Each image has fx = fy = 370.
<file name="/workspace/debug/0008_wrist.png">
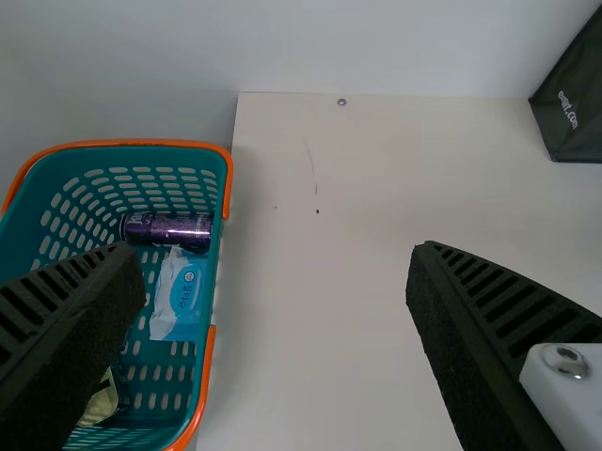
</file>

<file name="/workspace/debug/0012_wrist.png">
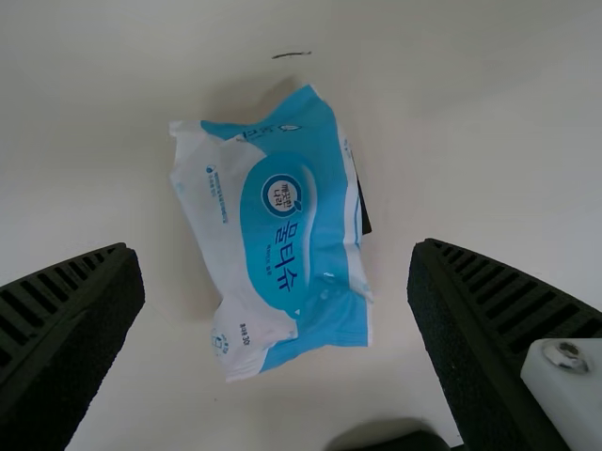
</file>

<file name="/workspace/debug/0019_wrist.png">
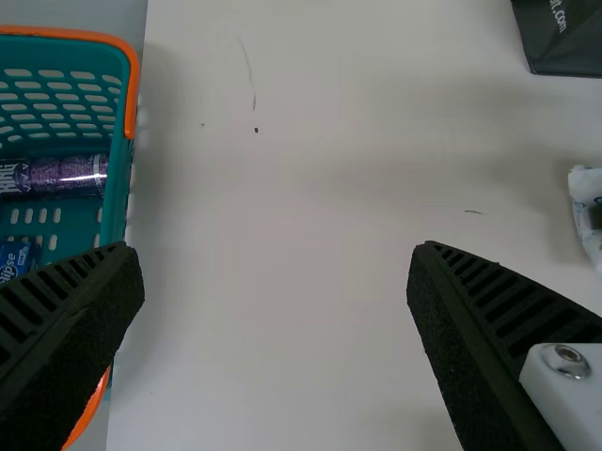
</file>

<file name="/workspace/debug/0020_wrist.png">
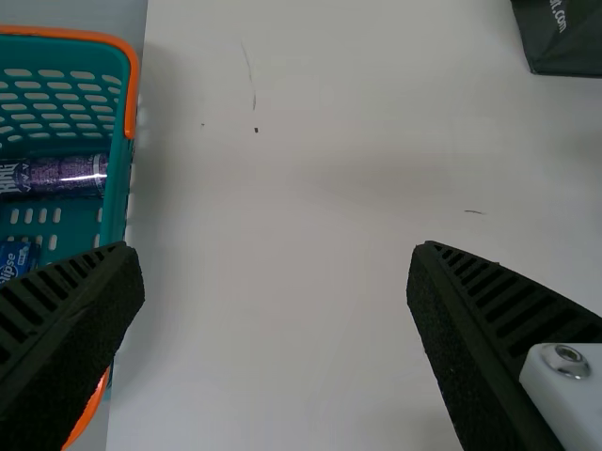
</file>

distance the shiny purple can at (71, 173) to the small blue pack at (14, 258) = 12.2 cm
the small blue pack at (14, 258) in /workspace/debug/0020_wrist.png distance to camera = 43.8 cm
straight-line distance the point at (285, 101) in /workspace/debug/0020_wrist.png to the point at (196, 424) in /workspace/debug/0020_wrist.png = 33.8 cm
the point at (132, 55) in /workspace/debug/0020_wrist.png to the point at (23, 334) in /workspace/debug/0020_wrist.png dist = 34.5 cm
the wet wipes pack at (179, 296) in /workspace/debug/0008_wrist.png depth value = 54.9 cm
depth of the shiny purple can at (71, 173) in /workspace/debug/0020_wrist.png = 44.9 cm
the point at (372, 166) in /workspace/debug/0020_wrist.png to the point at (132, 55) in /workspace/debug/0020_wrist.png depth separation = 5.8 cm
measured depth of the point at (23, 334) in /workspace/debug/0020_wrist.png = 7.4 cm
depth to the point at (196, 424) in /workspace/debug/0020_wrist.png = 31.5 cm
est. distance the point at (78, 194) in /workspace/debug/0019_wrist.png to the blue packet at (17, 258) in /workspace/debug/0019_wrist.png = 10.3 cm
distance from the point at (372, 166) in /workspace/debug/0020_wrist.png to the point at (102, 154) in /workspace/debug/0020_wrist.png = 33.3 cm
